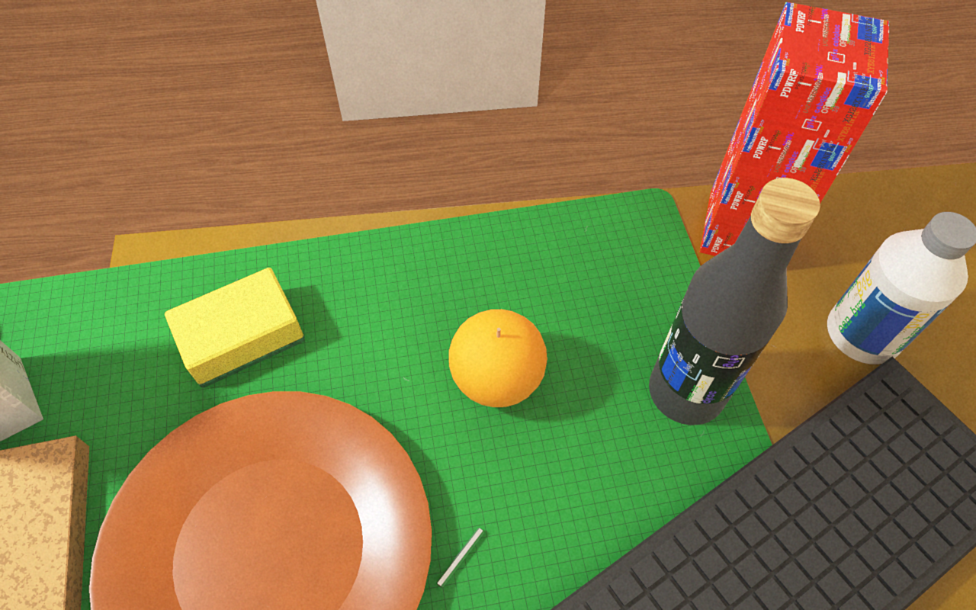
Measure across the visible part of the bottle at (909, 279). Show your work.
Real size ≈ 14.1 cm
Edges: (840, 349), (969, 220)
Apparent size = √((969 − 840)² + (349 − 220)²) = 182 px
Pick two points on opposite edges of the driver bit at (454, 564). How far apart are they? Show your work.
Real size ≈ 4.6 cm
Edges: (439, 585), (481, 530)
Apparent size = √((481 − 439)² + (585 − 530)²) = 69 px
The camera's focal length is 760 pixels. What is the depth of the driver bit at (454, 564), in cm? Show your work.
Distance = focal length × real size / apparent size = 760 × 4.6 / 69 = 50.7 cm
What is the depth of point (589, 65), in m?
1.910
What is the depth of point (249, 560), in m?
0.517
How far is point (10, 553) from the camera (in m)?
0.500
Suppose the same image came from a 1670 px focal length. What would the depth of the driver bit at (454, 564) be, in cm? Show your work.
Distance = focal length × real size / apparent size = 1670 × 4.6 / 69 = 111.3 cm
